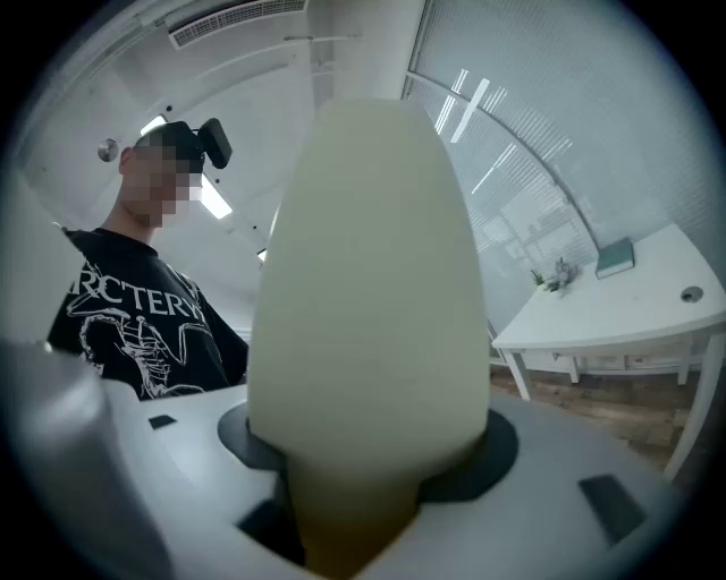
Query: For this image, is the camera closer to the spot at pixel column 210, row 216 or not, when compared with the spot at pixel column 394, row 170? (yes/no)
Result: No.
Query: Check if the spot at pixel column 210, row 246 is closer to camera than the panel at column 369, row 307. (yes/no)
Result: No.
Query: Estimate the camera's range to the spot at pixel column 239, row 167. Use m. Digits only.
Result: 1.526
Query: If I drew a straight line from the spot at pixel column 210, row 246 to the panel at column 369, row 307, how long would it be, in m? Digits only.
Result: 3.259
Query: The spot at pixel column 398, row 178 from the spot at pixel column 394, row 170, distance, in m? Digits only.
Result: 0.006
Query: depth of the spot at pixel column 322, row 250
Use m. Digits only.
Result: 0.060
